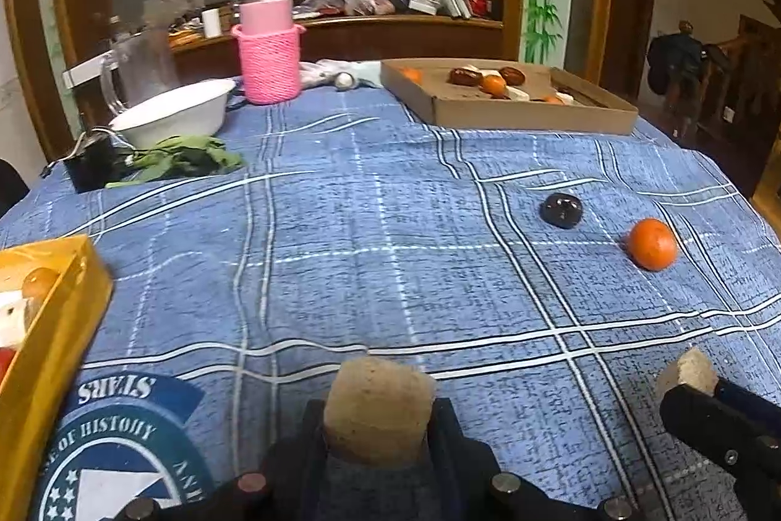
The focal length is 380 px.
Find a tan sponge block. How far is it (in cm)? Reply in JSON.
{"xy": [379, 408], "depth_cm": 10.2}
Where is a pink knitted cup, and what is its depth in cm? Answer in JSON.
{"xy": [266, 62], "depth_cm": 38.3}
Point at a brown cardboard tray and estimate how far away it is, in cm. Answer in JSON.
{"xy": [510, 110], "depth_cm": 33.2}
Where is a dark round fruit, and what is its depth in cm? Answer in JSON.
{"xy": [562, 208], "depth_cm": 22.2}
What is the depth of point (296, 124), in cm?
36.0
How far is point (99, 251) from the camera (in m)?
0.225
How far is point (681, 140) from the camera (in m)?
2.051
